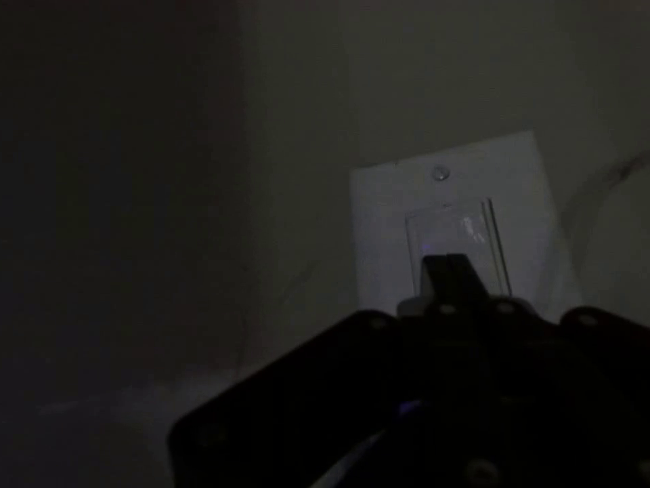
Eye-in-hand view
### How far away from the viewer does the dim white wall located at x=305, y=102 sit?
Approximately 24.1 cm.

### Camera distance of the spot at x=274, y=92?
Approximately 25.1 cm.

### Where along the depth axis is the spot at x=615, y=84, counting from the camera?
Approximately 19.0 cm.

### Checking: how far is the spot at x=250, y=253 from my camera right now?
Approximately 21.9 cm.

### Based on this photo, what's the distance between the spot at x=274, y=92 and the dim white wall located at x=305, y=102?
Approximately 2.0 cm.

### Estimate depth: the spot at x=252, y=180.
Approximately 23.4 cm.

